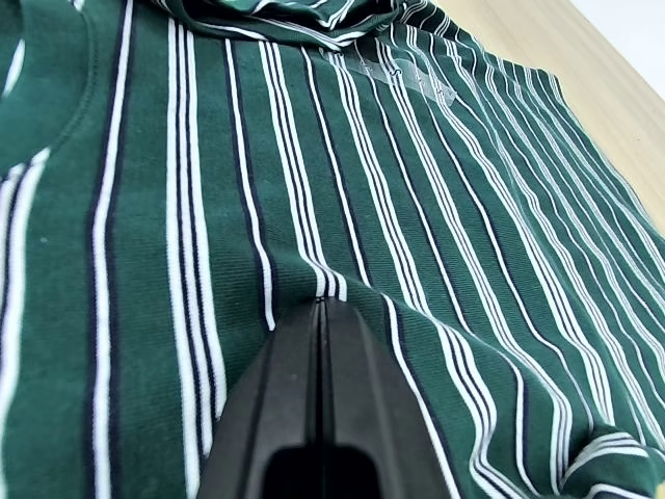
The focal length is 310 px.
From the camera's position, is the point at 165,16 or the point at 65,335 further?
the point at 165,16

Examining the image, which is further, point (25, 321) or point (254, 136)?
point (254, 136)

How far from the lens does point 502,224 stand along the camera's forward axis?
0.175 metres

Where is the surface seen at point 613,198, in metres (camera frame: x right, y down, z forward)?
(0.238, -0.059, 0.263)

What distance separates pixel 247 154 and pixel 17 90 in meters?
0.076

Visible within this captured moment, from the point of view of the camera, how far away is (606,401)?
14.3 cm

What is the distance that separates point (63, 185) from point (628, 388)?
9.95 inches

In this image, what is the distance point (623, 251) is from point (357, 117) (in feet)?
0.744

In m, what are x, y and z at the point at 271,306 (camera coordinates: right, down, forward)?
(-0.018, 0.012, 0.099)

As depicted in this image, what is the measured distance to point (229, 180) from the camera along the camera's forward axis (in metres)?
0.118

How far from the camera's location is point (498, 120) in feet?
0.822

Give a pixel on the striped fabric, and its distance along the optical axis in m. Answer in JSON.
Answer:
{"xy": [417, 155], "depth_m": 0.177}

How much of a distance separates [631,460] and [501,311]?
67 millimetres

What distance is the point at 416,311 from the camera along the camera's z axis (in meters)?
0.118

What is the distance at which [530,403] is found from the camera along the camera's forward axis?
4.65 inches

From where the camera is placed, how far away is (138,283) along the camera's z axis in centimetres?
9.2

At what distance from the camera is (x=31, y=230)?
0.087m
